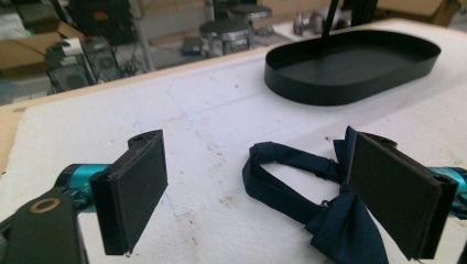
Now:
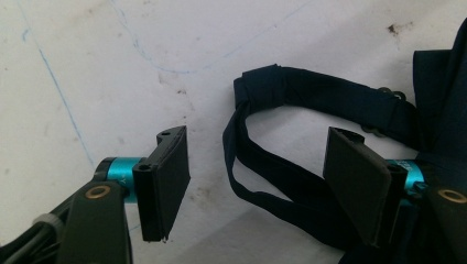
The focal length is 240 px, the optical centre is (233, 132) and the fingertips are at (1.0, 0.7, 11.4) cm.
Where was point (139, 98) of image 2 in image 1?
[195, 155]
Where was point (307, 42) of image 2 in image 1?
[286, 139]
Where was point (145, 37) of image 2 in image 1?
[202, 131]
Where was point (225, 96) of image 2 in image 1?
[243, 157]
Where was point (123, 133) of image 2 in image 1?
[183, 169]
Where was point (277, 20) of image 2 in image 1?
[271, 131]
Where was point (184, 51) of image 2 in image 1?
[222, 138]
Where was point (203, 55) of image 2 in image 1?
[232, 140]
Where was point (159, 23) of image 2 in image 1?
[210, 126]
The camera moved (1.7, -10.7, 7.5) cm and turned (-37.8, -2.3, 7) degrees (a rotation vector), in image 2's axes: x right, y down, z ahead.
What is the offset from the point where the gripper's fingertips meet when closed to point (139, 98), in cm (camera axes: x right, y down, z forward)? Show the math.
In image 1: (195, 155)
Lens distortion: small
With the camera's turn undone = (195, 155) rotated by (37.8, 2.3, -7) degrees = (192, -14)
Shift in y = -14 - 98 = -112 px
Pixels from centre = -14 - 132 = -146 px
Depth = (focal length * move down - pixels from centre * move ahead) / shift = (240 * (-10.7) - (-146) * 7.5) / (-112) = (-2568 - (-1095)) / (-112) = -1473 / (-112) = 13.2 cm
Right of the camera = (x - centre x) * depth / focal length = (139 - 233) * 13.2 / 240 = -5.2 cm
Down from the camera = (y - centre y) * depth / focal length = (98 - 132) * 13.2 / 240 = -1.9 cm
From the fingertips = (right, down, depth) - fingertips = (-5.2, -1.9, 13.2) - (1.0, 0.7, 11.4) = (-6.2, -2.6, 1.8) cm
Between the fingers? no
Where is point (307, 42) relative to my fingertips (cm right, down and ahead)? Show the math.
In image 1: (286, 139)
Lens distortion: small
With the camera's turn undone = (286, 139) rotated by (37.8, 2.3, -7) degrees = (300, -54)
Shift in y = -54 - 42 = -96 px
Pixels from centre = -54 - 132 = -186 px
Depth = (focal length * move down - pixels from centre * move ahead) / shift = (240 * (-10.7) - (-186) * 7.5) / (-96) = (-2568 - (-1395)) / (-96) = -1173 / (-96) = 12.2 cm
Right of the camera = (x - centre x) * depth / focal length = (307 - 233) * 12.2 / 240 = 3.8 cm
Down from the camera = (y - centre y) * depth / focal length = (42 - 132) * 12.2 / 240 = -4.6 cm
From the fingertips = (right, down, depth) - fingertips = (3.8, -4.6, 12.2) - (1.0, 0.7, 11.4) = (2.8, -5.3, 0.8) cm
Between the fingers? no
